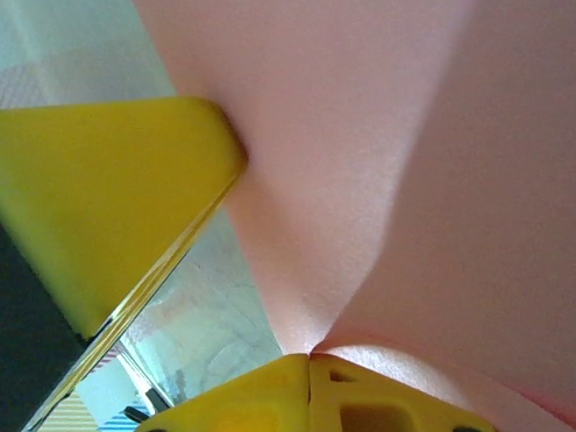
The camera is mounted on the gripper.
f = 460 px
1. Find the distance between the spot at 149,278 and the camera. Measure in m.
Roughly 0.074 m from the viewpoint.
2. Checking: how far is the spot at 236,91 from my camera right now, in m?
0.079 m.
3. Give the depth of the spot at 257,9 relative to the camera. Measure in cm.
Looks like 6.5 cm.
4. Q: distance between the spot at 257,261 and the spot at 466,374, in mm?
Best guess: 53 mm.
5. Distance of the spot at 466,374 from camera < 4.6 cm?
No
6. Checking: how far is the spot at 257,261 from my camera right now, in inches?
Somewhere near 4.2 in.
